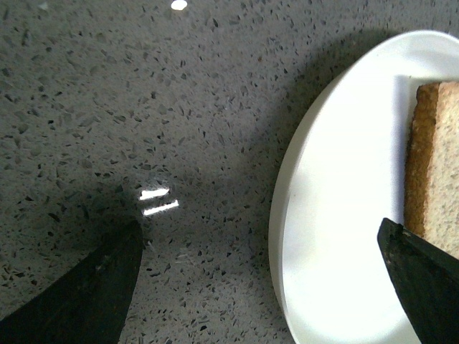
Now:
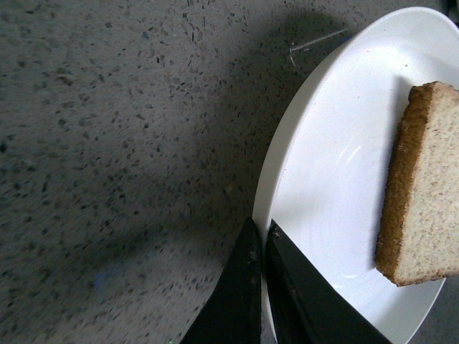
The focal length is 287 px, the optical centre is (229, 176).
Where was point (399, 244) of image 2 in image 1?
out of view
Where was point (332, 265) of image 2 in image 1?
out of view
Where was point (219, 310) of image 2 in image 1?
on the gripper
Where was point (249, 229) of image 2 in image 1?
on the gripper
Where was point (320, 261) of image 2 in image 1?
out of view
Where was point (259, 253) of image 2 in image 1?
on the gripper
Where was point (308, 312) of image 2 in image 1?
on the gripper
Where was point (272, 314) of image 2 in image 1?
on the gripper
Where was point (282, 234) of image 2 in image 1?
on the gripper
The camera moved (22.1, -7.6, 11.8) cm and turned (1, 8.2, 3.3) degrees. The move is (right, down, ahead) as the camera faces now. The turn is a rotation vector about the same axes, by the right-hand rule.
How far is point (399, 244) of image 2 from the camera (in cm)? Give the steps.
Same point in image 1: out of view, so can't triangulate
Estimated depth ≈ 15.1 cm
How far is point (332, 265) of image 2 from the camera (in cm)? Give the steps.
Same point in image 1: out of view, so can't triangulate
Estimated depth ≈ 14.6 cm
